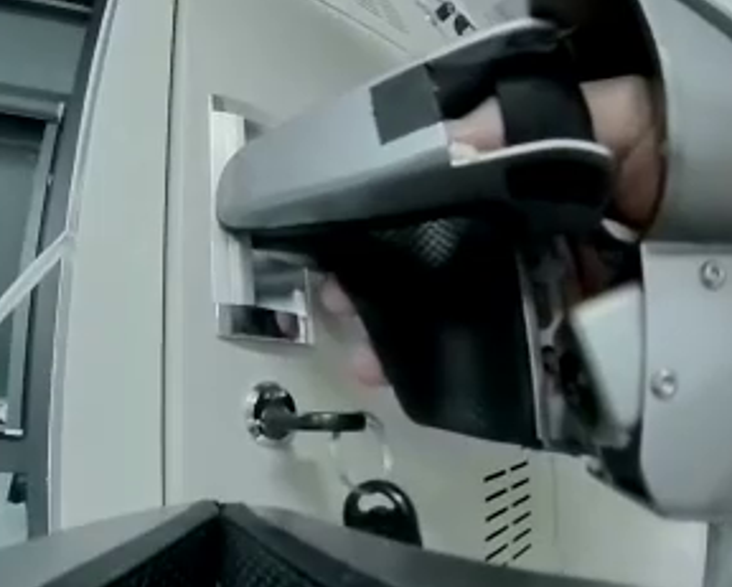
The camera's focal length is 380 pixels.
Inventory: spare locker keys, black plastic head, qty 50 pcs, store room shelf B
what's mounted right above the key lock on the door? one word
Handle
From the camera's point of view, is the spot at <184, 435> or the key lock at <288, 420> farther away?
the key lock at <288, 420>
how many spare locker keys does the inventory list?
The inventory lists 50 pcs.
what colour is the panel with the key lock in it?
The panel is off-white.
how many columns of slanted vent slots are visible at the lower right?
Two columns
